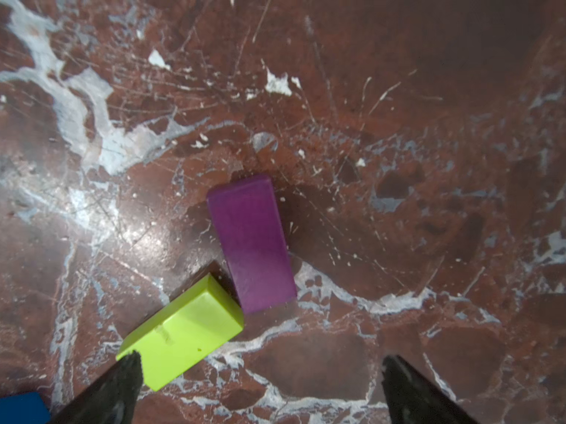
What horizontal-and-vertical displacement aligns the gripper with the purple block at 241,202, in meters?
Left 0.01 metres, then up 0.05 metres.

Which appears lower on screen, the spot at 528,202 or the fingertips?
The fingertips.

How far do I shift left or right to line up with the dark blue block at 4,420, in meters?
Left 0.14 metres.

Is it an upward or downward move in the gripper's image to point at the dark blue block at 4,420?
Down.

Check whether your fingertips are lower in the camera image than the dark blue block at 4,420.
No.

